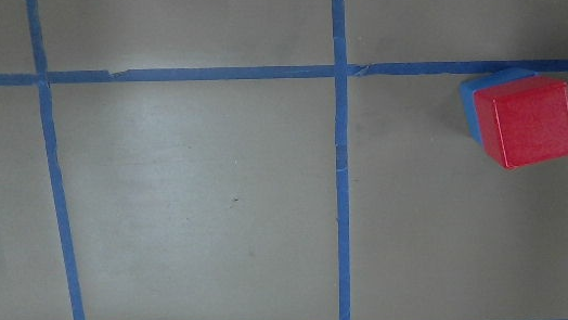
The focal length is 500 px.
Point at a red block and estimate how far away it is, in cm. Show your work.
Location: (524, 114)
Edges: (518, 79), (534, 162)
Size in the image = √((534 - 518)² + (162 - 79)²) = 85 px
True size ≈ 6.0 cm
Depth = focal length · true size / size in the image = 500 · 6.0 / 85 = 35.3 cm
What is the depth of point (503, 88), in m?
0.350
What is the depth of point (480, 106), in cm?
36.0
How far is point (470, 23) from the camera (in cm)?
40.8
